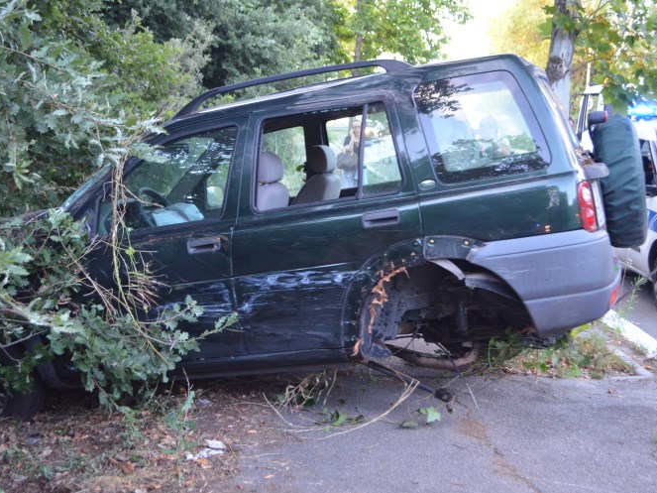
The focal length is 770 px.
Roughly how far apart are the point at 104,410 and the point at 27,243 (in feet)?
4.12

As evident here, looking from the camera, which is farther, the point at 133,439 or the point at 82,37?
the point at 82,37

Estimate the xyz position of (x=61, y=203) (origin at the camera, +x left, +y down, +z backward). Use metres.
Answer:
(1.82, -0.29, -5.23)

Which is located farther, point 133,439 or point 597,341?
point 597,341

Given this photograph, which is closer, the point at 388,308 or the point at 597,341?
the point at 388,308

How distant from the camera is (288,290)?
4723mm

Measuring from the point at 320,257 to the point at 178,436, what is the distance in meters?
1.36

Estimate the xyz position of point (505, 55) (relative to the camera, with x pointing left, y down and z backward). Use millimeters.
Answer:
(-1053, -1136, -4602)

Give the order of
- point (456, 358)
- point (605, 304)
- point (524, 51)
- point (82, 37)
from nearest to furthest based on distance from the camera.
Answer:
point (605, 304)
point (456, 358)
point (82, 37)
point (524, 51)

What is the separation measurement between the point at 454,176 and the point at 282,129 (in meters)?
1.38

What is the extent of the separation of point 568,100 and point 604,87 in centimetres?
82

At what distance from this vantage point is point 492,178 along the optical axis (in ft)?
14.7

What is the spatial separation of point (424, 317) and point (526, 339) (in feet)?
2.32

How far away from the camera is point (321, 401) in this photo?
5.38m

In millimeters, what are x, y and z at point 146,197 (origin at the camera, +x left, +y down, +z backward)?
(1199, -319, -5053)

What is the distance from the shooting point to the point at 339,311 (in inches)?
185

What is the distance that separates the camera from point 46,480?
4074 millimetres

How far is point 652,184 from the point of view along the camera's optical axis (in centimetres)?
895

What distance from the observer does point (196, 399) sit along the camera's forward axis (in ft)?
17.5

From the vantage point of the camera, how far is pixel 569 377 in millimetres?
5777

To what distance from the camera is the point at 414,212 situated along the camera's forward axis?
452 centimetres

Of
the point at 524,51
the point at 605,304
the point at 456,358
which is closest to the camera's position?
the point at 605,304

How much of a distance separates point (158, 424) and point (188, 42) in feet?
30.0
